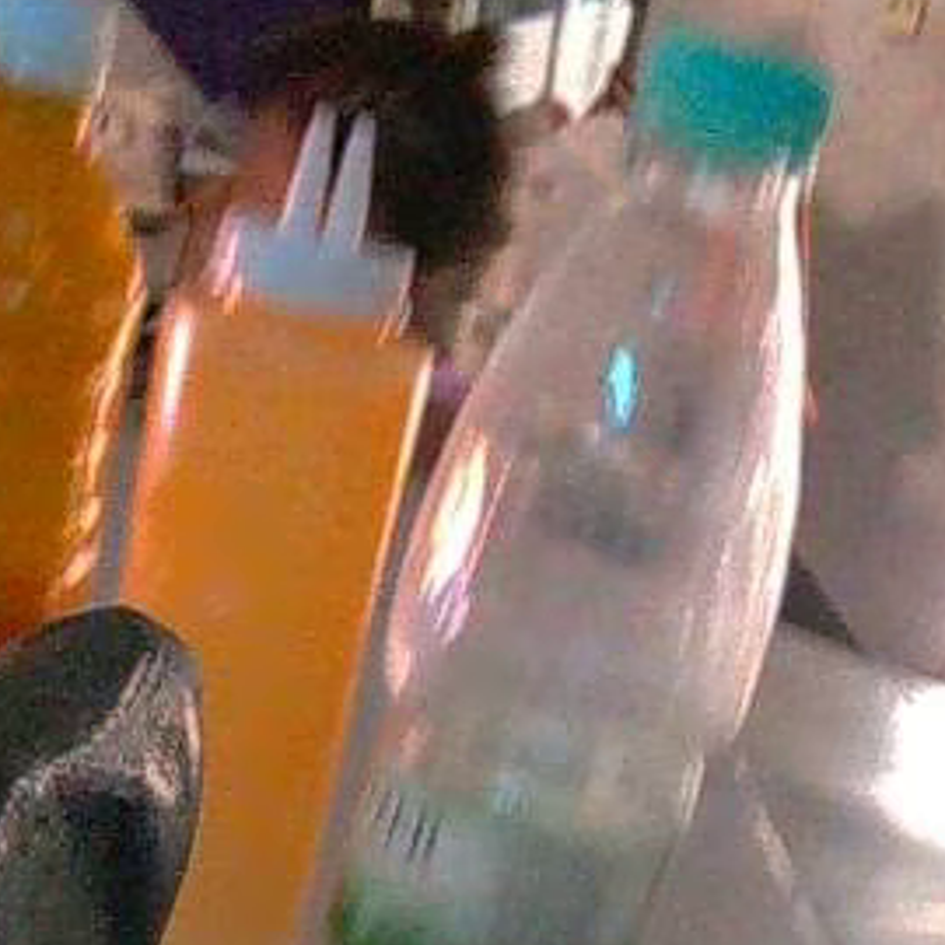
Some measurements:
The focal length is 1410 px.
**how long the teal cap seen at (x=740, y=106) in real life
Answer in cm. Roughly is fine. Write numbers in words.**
three centimetres

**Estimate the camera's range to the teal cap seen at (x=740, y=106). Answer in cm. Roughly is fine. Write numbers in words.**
twenty-one centimetres

